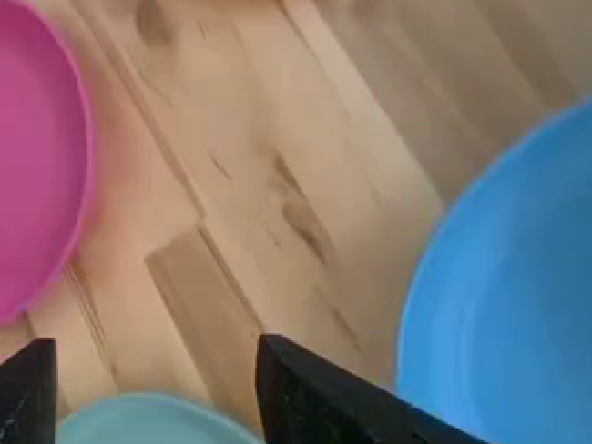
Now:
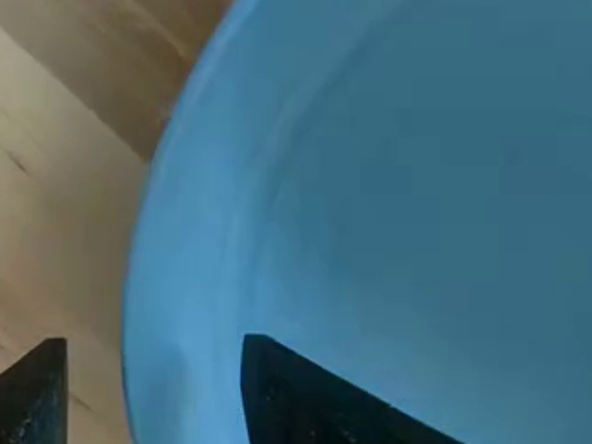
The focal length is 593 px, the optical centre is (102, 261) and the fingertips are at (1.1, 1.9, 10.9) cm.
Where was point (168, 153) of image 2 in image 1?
[461, 204]
